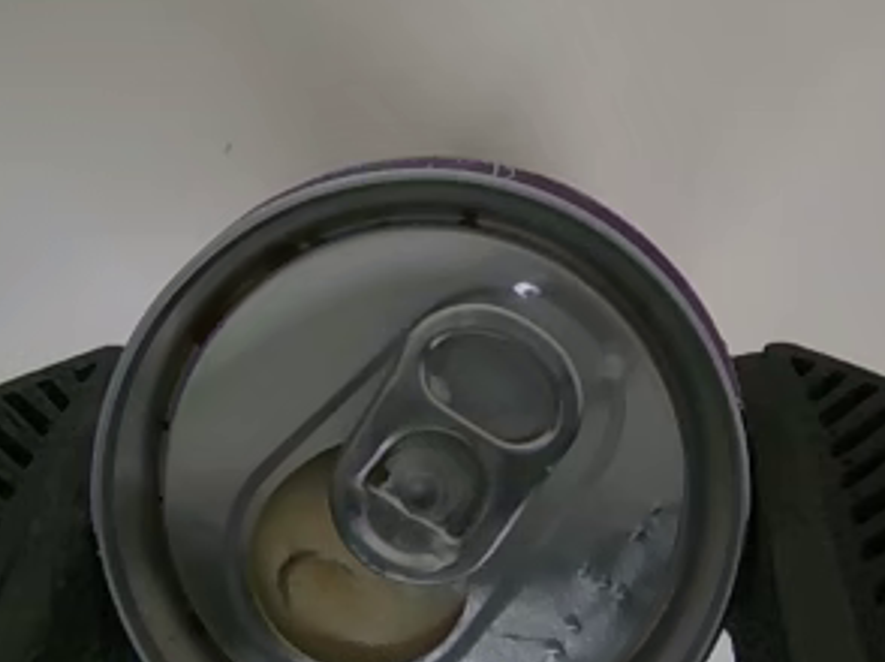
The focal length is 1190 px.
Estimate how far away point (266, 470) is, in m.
0.096
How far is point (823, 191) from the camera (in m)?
0.257
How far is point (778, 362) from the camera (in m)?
0.115
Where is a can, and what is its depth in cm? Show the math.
Position in the image: (419, 491)
Edge pixels: (103, 554), (741, 426)
Apparent size = sqrt((741 - 103)**2 + (554 - 426)**2) = 651 px
Real size ~ 5.2 cm
Distance from the camera = focal length * real size / apparent size = 1190 * 5.2 / 651 = 9.5 cm
